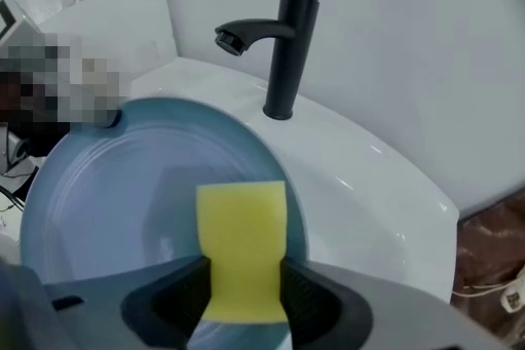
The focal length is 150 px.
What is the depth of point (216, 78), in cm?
27.1
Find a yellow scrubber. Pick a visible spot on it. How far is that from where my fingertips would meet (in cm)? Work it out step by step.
Where the fingertips would meet: at (234, 255), depth: about 10.7 cm
Yellow scrubber: at (242, 218), depth: about 9.5 cm
Forward = object depth - fingertip depth = 9.5 - 10.7 = -1.2 cm
Right of the fingertips: about 0.6 cm
Down from the fingertips: about -3.0 cm
Total distance = sqrt(forward^2 + right^2 + down^2) = sqrt((-1.2)^2 + 0.6^2 + (-3.0)^2) = 3.3 cm
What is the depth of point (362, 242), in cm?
14.6
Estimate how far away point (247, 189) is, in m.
0.10
